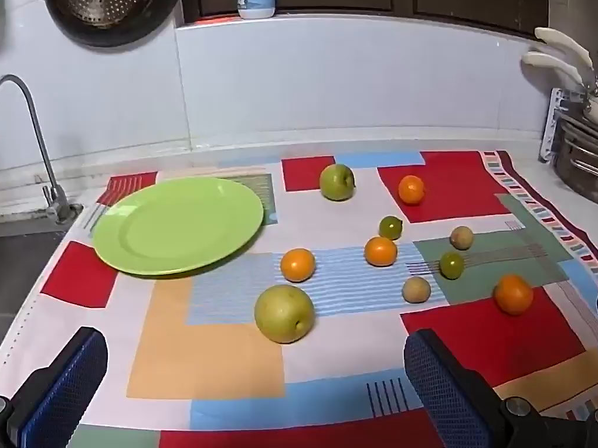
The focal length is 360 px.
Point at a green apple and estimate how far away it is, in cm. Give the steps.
Pixel: (284, 312)
Edges: (268, 289), (300, 337)
Size in pixels = sqrt((300 - 268)^2 + (337 - 289)^2) = 58 px
True size: about 4.9 cm
Depth = focal length * true size / size in pixels = 360 * 4.9 / 58 = 30.4 cm
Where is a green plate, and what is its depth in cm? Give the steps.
Pixel: (176, 225)
Edges: (93, 244), (262, 207)
Size in pixels = sqrt((262 - 93)^2 + (244 - 207)^2) = 173 px
True size: about 22.0 cm
Depth = focal length * true size / size in pixels = 360 * 22.0 / 173 = 45.8 cm
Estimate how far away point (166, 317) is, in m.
0.331
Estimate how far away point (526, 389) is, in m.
0.216
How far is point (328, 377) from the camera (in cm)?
26.5
